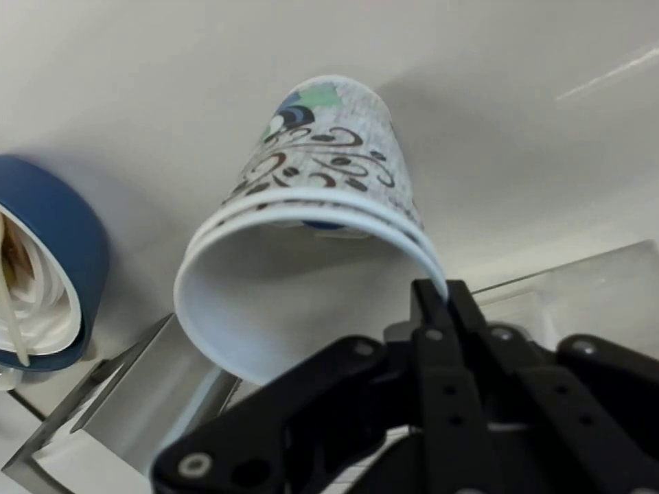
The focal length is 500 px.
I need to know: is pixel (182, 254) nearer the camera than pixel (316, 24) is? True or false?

False

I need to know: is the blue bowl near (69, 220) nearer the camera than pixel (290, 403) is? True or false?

False

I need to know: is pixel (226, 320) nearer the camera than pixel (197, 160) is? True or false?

True

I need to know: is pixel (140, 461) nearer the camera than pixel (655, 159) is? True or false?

False

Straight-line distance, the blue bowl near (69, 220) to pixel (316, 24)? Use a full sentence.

The Euclidean distance from the blue bowl near (69, 220) to pixel (316, 24) measures 20.8 centimetres.

